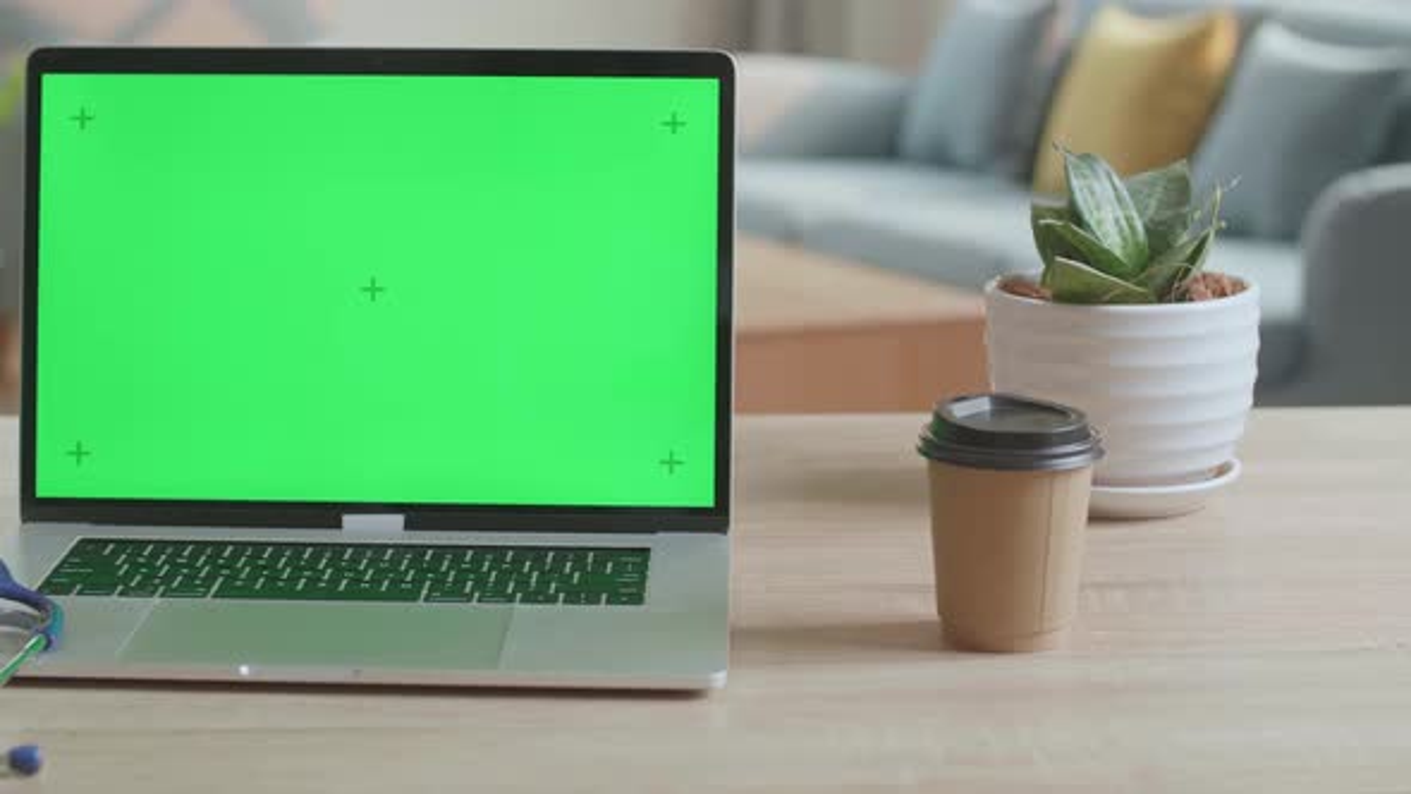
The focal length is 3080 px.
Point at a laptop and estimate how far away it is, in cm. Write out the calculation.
Pixel: (379, 364)
Edge pixels: (27, 343), (730, 393)
Apparent size = sqrt((730 - 27)^2 + (393 - 343)^2) = 705 px
Physical size ≈ 36.4 cm
Distance from the camera = focal length * physical size / apparent size = 3080 * 36.4 / 705 = 159.0 cm
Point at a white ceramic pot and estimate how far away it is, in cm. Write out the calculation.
Pixel: (1134, 376)
Edge pixels: (986, 336), (1249, 407)
Apparent size = sqrt((1249 - 986)^2 + (407 - 336)^2) = 272 px
Physical size ≈ 14.5 cm
Distance from the camera = focal length * physical size / apparent size = 3080 * 14.5 / 272 = 164.2 cm
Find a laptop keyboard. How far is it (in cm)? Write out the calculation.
Pixel: (352, 572)
Edge pixels: (56, 567), (644, 577)
Apparent size = sqrt((644 - 56)^2 + (577 - 567)^2) = 588 px
Physical size ≈ 29.0 cm
Distance from the camera = focal length * physical size / apparent size = 3080 * 29.0 / 588 = 151.9 cm
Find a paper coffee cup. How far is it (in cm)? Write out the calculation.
Pixel: (1008, 520)
Edge pixels: (1005, 651), (1010, 395)
Apparent size = sqrt((1010 - 1005)^2 + (651 - 395)^2) = 256 px
Physical size ≈ 11.9 cm
Distance from the camera = focal length * physical size / apparent size = 3080 * 11.9 / 256 = 143.2 cm
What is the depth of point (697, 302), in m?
1.58
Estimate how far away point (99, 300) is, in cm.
160.1
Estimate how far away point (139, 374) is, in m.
1.60
